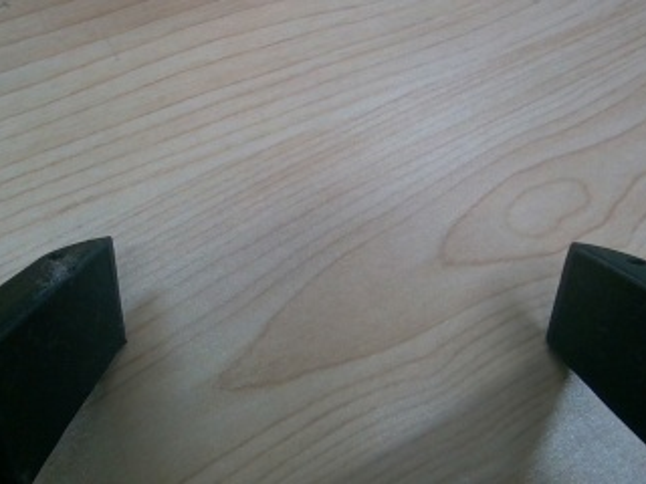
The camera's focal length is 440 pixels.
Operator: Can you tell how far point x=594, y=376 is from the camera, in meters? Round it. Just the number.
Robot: 0.08
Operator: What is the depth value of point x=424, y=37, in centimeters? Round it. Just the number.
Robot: 14
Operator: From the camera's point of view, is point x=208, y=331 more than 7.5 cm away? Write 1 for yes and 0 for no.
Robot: 1
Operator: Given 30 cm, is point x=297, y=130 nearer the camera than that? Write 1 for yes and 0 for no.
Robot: 1
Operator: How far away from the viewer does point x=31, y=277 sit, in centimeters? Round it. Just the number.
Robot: 7
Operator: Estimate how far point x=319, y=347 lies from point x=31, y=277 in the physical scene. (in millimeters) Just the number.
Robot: 57
